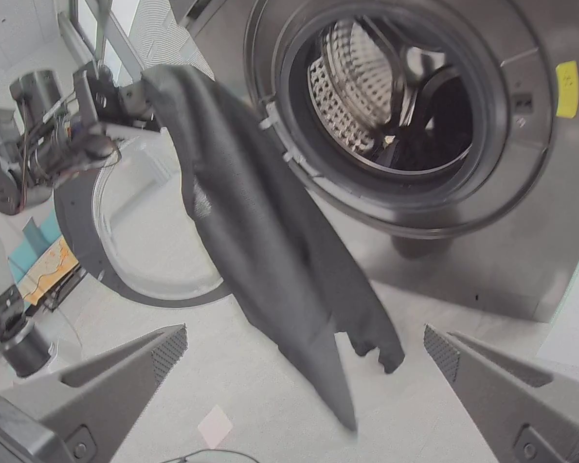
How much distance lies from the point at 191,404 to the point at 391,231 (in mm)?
742

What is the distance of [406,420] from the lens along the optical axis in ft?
1.340

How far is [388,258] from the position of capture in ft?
1.779

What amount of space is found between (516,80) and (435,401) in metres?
0.542

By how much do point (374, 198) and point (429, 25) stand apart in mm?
291

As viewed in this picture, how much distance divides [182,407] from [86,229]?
0.607 m

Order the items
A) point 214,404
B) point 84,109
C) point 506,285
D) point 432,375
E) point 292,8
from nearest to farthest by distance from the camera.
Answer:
point 84,109 → point 292,8 → point 506,285 → point 432,375 → point 214,404

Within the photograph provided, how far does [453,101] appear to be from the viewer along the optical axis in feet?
1.464

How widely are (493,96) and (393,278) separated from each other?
1.566 feet

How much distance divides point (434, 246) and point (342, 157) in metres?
0.243

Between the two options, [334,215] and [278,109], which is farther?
[334,215]

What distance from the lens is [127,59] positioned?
1.908m

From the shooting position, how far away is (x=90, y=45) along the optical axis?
2.359m

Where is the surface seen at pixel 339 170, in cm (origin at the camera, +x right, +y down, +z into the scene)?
(9.4, -11.5, 46.2)

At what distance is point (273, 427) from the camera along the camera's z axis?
52.2 cm

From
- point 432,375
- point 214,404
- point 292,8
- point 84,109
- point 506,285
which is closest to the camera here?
point 84,109

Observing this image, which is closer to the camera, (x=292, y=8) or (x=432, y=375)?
(x=292, y=8)

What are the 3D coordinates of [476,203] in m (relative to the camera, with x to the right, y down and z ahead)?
(0.261, -0.033, 0.301)

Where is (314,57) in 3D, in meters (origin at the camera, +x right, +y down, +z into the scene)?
(0.039, -0.280, 0.350)

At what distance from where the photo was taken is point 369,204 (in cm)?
45.2

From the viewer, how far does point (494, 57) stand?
16.4 centimetres

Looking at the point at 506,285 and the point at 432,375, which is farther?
the point at 432,375

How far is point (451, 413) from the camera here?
371 millimetres
